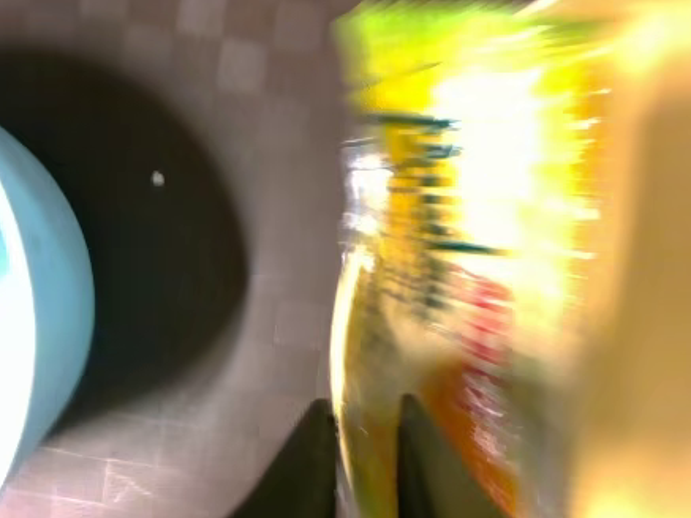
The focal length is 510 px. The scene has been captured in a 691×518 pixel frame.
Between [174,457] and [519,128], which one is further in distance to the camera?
[174,457]

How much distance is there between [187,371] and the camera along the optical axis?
0.134 metres

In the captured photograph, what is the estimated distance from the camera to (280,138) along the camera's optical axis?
0.131 metres

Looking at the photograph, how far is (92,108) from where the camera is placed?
13.1 cm

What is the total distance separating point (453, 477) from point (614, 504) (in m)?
0.089

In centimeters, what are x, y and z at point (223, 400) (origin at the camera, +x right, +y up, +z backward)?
(-3.2, -3.7, -13.5)

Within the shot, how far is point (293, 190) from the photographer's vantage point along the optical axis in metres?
0.132

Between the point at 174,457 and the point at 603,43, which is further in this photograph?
the point at 174,457

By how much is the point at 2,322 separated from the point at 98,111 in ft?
0.198

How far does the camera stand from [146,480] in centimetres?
13.6

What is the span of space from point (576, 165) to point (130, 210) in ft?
0.362

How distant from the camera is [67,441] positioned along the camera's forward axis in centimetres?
13.6

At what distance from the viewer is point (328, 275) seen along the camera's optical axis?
133 millimetres

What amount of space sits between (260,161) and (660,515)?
13.5 cm

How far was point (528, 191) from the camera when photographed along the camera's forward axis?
0.383ft

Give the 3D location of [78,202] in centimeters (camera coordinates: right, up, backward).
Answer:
(-6.8, 1.4, -13.2)

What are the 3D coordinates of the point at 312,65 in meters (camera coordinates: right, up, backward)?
(-0.008, 0.049, -0.130)

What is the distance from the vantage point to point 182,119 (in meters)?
0.131

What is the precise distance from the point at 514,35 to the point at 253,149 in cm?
6.8

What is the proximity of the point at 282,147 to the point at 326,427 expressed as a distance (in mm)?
76
